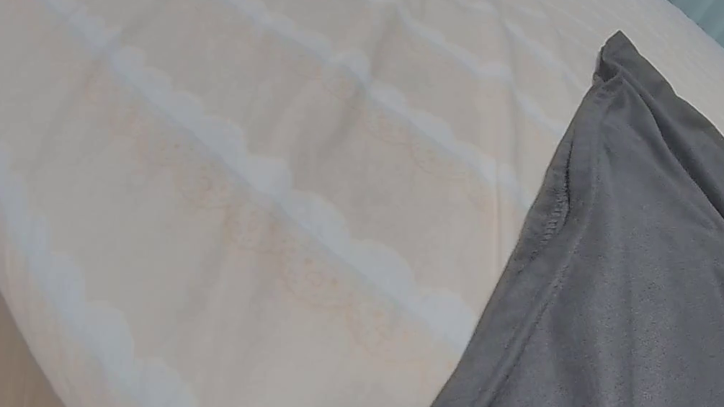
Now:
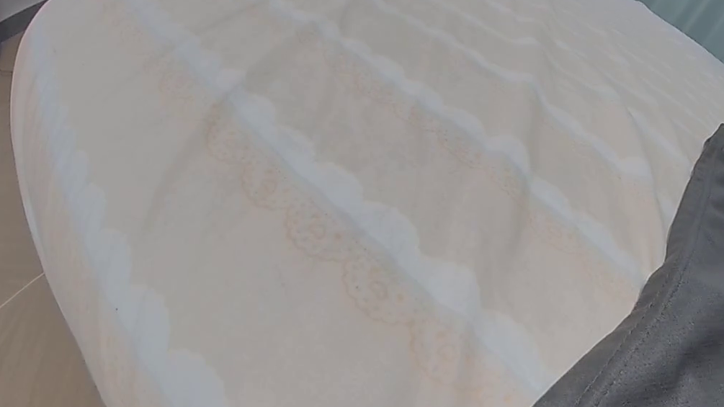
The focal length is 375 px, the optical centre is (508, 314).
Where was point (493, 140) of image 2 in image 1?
[338, 54]
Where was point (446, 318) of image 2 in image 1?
[259, 199]
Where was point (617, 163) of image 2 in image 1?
[475, 67]
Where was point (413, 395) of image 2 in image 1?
[222, 261]
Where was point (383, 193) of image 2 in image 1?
[222, 108]
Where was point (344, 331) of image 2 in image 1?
[173, 216]
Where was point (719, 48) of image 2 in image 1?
out of view
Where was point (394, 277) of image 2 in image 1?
[219, 172]
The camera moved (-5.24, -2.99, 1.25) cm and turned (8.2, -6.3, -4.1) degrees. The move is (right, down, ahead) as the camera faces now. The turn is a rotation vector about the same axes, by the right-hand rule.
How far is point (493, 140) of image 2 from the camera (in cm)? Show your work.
Match in image 1: (338, 54)
Lens distortion: too large to triangulate
Estimated depth: about 17.1 cm
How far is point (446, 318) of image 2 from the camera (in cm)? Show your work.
Match in image 1: (259, 199)
Lens distortion: too large to triangulate
Estimated depth: about 11.5 cm
